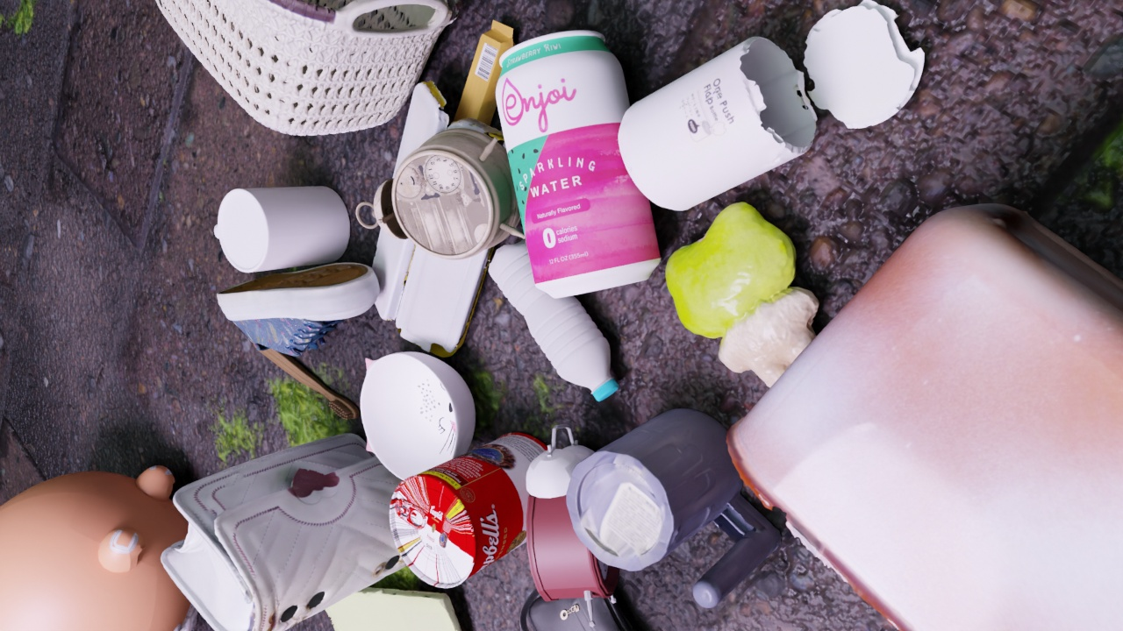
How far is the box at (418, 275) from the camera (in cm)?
66.0
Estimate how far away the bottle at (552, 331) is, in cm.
60.7
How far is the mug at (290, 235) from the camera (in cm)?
75.1
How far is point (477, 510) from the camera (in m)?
0.59
